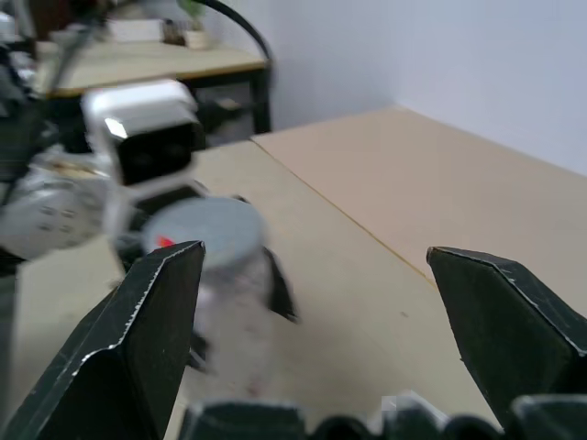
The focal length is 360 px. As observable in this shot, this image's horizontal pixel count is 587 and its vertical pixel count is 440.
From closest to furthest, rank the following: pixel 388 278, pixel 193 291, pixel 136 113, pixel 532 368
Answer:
pixel 532 368
pixel 193 291
pixel 136 113
pixel 388 278

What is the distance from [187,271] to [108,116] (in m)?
0.109

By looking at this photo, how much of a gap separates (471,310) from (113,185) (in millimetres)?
173

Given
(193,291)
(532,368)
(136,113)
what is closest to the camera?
(532,368)

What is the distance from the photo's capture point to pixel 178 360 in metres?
0.079

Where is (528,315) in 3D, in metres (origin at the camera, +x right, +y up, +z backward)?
(0.044, -0.017, -0.064)

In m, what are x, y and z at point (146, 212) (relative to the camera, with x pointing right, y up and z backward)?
(-0.077, 0.005, -0.196)

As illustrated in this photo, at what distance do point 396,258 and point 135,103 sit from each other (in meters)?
0.319

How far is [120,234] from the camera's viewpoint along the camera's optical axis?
19.6 centimetres

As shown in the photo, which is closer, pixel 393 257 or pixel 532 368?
pixel 532 368

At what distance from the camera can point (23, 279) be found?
1.115 feet

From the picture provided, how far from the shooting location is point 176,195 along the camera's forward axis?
0.205 metres

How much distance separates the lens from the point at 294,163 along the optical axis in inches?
24.13

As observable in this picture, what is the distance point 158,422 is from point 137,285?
0.085ft

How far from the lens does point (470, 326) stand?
8.1 cm

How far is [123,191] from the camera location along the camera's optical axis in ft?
0.614

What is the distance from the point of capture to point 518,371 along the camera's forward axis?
0.067 m

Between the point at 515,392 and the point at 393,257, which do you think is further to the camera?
the point at 393,257

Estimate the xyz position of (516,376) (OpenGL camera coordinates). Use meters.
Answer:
(0.043, -0.029, -0.067)

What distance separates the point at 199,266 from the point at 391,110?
0.833 metres

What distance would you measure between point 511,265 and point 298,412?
54 millimetres

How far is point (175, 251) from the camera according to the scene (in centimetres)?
8.4

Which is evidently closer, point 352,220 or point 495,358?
point 495,358
